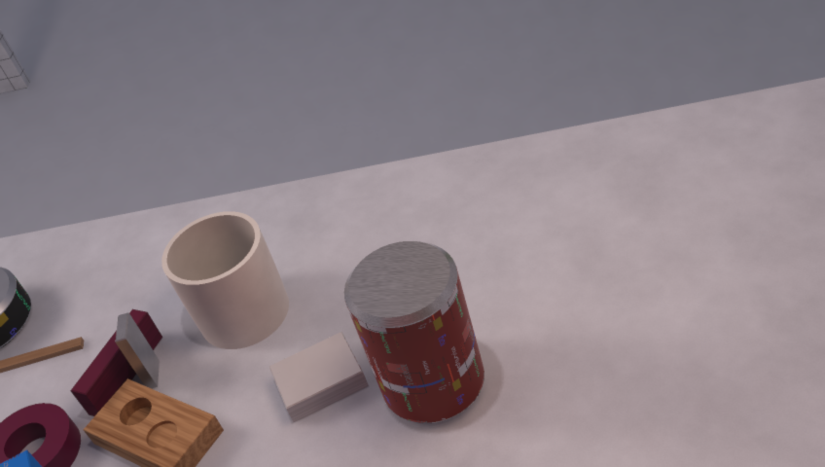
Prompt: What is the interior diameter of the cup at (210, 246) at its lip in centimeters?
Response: 7

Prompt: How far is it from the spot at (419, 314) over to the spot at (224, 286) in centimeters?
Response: 18

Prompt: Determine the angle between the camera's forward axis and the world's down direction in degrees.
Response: 48

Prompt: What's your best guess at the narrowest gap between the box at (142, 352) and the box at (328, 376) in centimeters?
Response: 10

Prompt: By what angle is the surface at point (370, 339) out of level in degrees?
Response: 89

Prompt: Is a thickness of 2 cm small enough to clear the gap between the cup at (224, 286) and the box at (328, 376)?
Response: Yes

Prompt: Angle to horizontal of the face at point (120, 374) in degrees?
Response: 90

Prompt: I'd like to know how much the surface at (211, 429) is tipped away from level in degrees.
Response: 89

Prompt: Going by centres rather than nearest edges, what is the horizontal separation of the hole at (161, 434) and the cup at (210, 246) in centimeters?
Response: 13

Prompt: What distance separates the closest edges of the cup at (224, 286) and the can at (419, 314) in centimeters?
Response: 11

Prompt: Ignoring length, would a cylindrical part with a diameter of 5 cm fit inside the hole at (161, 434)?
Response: No

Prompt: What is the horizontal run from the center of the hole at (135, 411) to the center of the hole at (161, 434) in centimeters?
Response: 3

